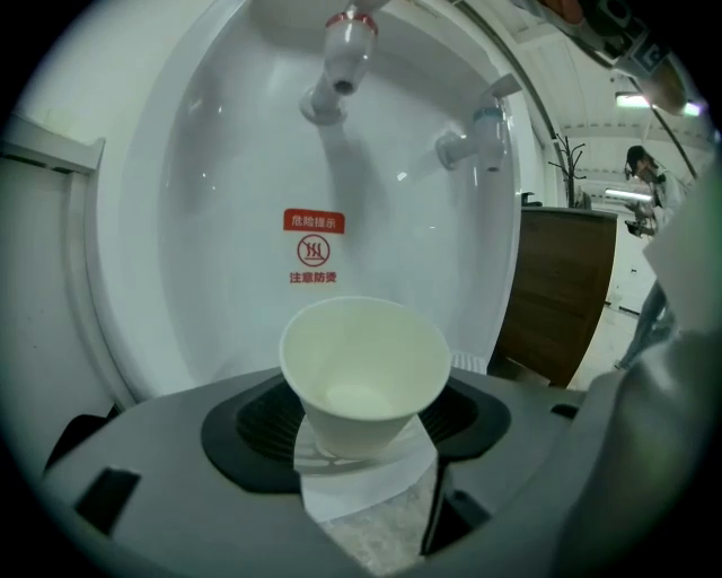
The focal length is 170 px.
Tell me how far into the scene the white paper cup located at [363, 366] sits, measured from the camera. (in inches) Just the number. 4
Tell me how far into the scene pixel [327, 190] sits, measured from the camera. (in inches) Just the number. 11
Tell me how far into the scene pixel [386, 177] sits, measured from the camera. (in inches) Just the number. 13
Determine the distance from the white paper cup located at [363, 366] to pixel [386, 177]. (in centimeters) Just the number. 38
